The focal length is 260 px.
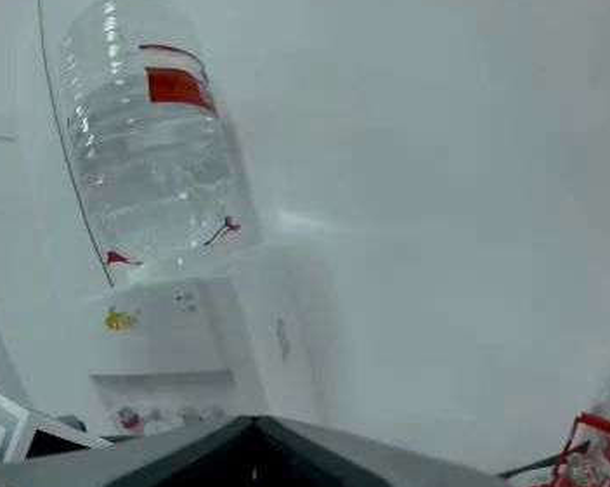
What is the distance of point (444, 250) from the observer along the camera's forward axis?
492 millimetres

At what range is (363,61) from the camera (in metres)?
0.477

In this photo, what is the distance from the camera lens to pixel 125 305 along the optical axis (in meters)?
0.244

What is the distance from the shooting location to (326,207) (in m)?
0.508

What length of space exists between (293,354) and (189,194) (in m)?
0.301

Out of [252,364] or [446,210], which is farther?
[446,210]

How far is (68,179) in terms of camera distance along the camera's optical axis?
533mm

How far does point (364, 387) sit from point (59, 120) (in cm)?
106.2

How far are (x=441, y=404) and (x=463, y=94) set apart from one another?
2.114ft

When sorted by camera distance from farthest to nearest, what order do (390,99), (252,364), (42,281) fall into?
(42,281) → (390,99) → (252,364)

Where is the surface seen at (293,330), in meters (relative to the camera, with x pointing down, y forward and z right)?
(0.149, 0.432, -0.017)

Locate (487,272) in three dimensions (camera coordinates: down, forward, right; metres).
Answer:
(0.048, 0.485, 0.368)

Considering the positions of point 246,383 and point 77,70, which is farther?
point 77,70

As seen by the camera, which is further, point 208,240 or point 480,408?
point 480,408

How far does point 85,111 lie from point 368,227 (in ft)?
1.651

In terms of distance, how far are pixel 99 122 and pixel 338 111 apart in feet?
1.328

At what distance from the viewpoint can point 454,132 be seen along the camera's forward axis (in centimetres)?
47.3

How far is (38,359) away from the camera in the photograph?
0.457 m

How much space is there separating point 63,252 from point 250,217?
22.61 inches

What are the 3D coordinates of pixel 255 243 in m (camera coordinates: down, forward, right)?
(-0.001, 0.513, -0.097)

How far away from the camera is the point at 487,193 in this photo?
47.5 centimetres

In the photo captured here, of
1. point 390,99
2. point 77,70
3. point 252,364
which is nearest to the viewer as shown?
point 252,364

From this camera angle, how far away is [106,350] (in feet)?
0.831
